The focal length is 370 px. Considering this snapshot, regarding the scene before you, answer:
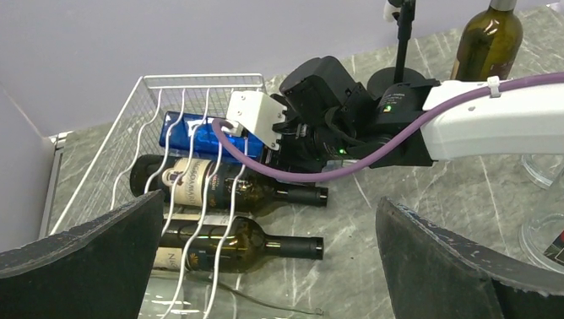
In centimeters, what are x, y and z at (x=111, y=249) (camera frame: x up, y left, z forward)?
(-2.4, 4.6, 9.8)

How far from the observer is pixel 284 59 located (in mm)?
767

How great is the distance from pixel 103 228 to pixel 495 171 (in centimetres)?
60.1

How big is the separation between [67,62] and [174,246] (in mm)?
426

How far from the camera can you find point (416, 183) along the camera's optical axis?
0.566 m

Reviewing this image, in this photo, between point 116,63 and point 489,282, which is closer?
point 489,282

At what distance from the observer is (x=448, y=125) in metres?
0.307

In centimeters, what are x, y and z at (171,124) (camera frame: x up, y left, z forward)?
(5.5, 17.1, 56.6)

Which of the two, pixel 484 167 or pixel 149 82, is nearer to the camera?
pixel 484 167

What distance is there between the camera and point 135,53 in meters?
0.677

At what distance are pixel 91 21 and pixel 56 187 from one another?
303 millimetres

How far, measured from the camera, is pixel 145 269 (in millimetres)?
126

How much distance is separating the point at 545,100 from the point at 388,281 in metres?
0.222

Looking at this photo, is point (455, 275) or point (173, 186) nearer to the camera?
point (455, 275)

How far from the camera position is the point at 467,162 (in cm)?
58.0

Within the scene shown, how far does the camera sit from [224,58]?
730mm

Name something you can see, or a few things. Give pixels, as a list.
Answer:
- clear bottle [266, 312]

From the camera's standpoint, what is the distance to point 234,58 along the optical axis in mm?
736
